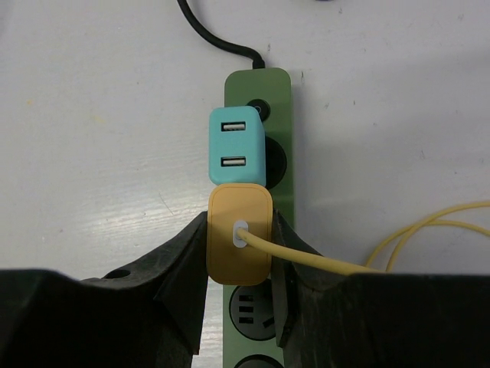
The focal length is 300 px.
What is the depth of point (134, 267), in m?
0.082
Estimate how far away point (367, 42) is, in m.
0.227
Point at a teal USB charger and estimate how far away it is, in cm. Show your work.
Position in the image: (237, 133)
Endpoints: (209, 146), (264, 146)
Span in the image = 264 - 209 = 55 px
Physical span: about 2.8 cm
Distance = focal length * physical span / span in the image = 300 * 2.8 / 55 = 15.3 cm
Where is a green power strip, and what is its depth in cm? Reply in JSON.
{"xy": [268, 84], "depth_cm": 20.1}
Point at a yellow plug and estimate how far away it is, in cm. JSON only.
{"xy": [233, 202], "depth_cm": 13.0}
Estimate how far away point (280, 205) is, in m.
0.189
